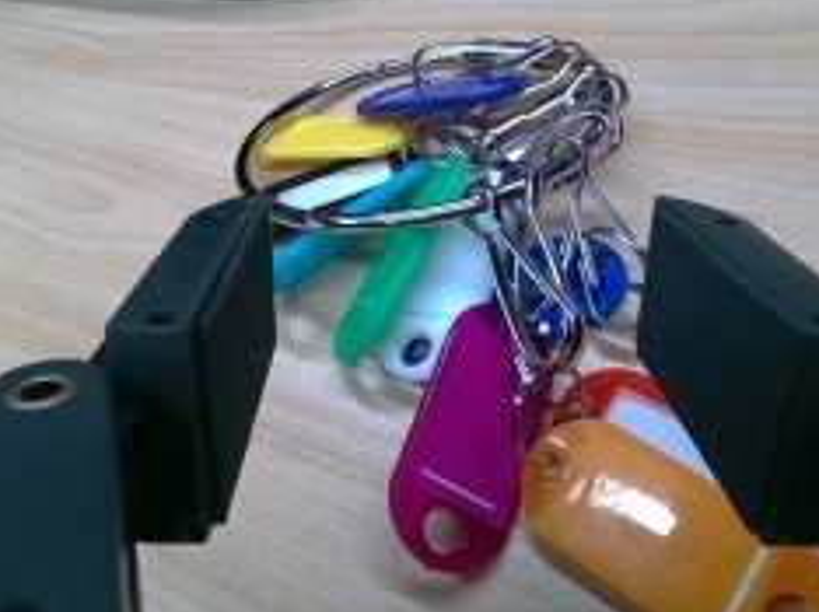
Prompt: From the camera's viewpoint, would 'go right of the yellow tag @ (631, 519)' be a good hint for finding the magenta tag @ (456, 470)?
Response: no

Prompt: Of the yellow tag @ (631, 519) or the magenta tag @ (456, 470), which would a left-moving sweep hit last?
Response: the magenta tag

